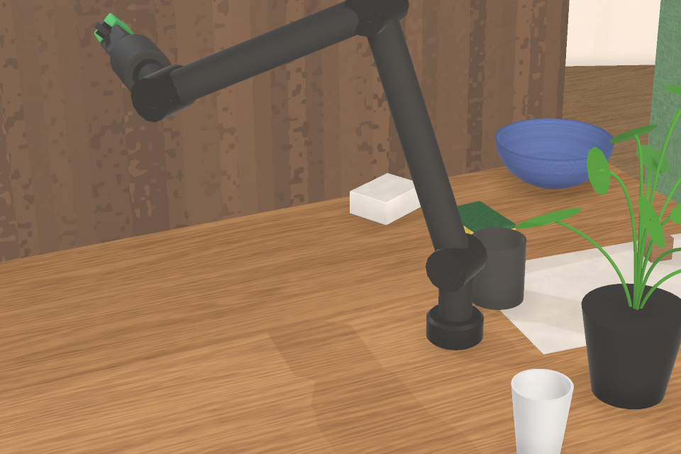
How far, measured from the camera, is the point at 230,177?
2203 millimetres

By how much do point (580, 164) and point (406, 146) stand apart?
55.6cm

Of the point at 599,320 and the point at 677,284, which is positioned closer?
the point at 599,320

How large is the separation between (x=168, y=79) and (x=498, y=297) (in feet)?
1.75

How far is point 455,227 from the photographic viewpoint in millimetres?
1687

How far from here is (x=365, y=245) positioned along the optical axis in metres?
2.02

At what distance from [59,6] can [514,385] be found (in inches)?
36.36

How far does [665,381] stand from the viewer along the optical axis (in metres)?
1.59

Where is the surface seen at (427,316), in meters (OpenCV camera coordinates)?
(0.113, 0.116, 1.747)

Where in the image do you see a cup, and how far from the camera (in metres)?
(540,410), 1.455 metres

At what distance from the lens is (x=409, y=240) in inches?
80.09

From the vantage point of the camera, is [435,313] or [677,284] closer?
[435,313]

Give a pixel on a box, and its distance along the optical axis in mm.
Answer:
(384, 199), 2078 mm

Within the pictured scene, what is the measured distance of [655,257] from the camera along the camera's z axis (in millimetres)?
1952

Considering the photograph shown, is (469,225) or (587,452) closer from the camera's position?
(587,452)

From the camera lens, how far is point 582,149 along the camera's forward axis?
7.480 feet

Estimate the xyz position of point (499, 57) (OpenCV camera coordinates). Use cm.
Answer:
(27.4, -29.4, 233.1)

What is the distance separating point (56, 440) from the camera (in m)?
1.55

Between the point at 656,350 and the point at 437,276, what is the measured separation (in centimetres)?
29.5
